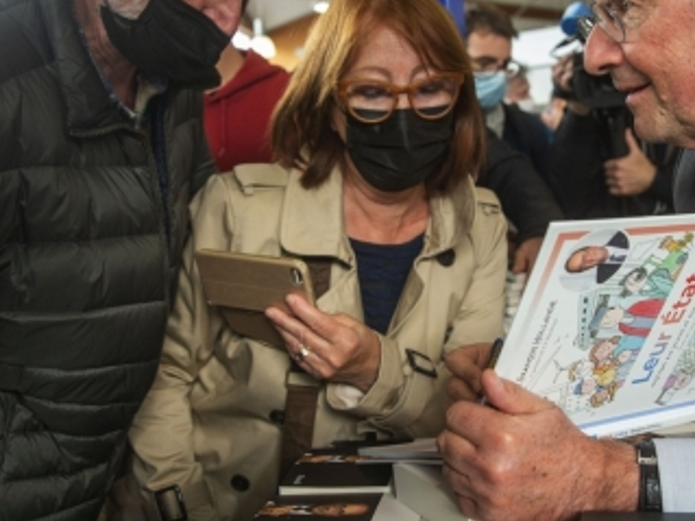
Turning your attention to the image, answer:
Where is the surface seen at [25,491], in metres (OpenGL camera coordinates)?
(-0.47, -0.34, -1.28)

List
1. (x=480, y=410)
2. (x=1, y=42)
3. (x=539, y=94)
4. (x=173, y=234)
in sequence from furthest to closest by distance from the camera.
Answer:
1. (x=539, y=94)
2. (x=173, y=234)
3. (x=1, y=42)
4. (x=480, y=410)

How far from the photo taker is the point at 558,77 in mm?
2860

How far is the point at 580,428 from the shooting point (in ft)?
3.43

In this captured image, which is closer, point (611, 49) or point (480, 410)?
point (480, 410)

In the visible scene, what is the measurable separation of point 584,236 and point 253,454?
965 mm

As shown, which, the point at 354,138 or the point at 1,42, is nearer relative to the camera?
the point at 1,42

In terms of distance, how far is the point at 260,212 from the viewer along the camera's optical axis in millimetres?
1657

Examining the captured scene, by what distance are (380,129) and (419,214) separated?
23cm

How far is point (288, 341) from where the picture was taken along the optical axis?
1.44 metres

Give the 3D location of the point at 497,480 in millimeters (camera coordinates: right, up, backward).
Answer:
(163, -237, -895)

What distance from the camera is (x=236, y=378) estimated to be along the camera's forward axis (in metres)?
1.63

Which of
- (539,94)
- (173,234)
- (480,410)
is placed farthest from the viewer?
(539,94)

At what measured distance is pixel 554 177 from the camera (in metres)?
2.83

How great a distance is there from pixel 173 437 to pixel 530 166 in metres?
1.45

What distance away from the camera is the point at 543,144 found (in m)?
3.07

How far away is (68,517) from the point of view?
134cm

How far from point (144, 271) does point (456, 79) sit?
2.42 ft

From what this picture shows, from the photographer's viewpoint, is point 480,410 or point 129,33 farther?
point 129,33

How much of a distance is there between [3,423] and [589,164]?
209 cm

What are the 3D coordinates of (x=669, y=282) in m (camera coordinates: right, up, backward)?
(0.38, -0.03, -0.94)

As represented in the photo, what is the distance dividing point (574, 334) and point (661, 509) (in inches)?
8.3

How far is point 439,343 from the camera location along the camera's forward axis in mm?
1654
